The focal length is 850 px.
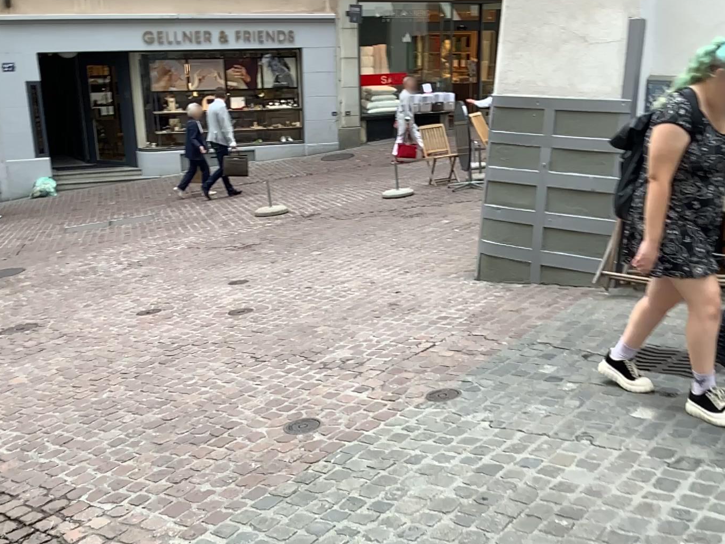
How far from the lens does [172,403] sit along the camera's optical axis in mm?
4597

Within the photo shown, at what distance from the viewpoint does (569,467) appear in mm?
3268

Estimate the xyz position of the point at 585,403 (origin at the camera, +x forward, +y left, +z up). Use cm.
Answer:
(390, -103, -61)

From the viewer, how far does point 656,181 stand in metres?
3.29

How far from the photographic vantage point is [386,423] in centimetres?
395

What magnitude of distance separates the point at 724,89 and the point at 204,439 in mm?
2729

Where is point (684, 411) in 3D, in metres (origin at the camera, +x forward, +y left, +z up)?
(3.70, -1.42, -0.61)

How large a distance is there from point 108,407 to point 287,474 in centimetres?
156

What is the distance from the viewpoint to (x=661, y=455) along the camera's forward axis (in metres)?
3.28

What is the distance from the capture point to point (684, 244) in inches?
130

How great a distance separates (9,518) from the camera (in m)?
3.46

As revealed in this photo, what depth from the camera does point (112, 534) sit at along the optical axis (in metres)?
3.21

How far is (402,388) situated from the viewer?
441 cm

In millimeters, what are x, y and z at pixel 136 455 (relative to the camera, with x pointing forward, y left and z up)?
(3959, 1051, -853)
